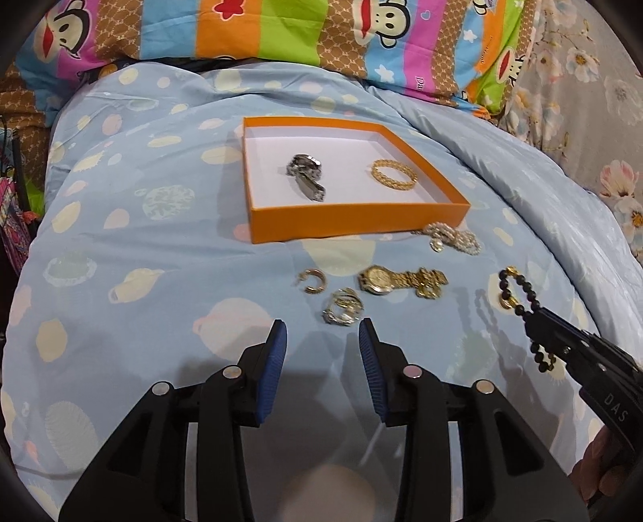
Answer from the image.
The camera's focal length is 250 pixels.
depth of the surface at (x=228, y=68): 39 centimetres
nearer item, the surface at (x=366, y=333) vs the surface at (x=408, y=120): The surface at (x=366, y=333)
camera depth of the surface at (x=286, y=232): 17 centimetres
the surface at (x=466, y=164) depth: 39 centimetres
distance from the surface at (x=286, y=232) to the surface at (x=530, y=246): 33 centimetres
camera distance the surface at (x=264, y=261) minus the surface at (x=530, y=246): -9 centimetres
